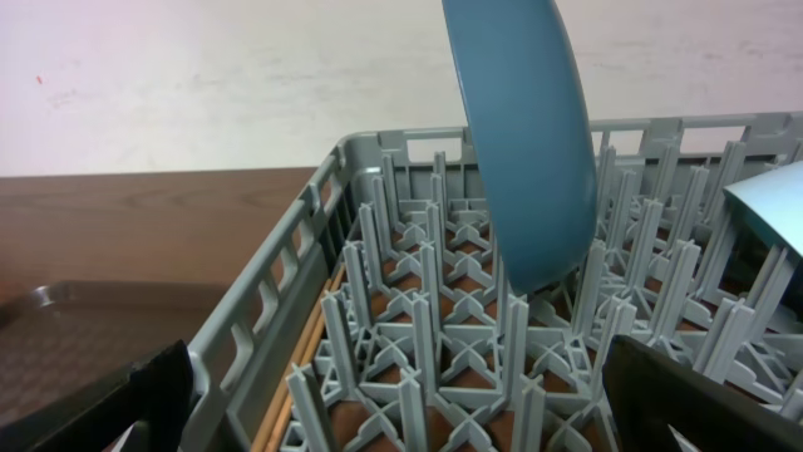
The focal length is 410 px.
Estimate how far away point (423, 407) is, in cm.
22.3
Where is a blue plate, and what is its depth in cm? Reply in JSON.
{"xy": [511, 49], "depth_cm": 16.5}
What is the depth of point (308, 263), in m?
0.327
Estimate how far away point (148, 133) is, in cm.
67.3
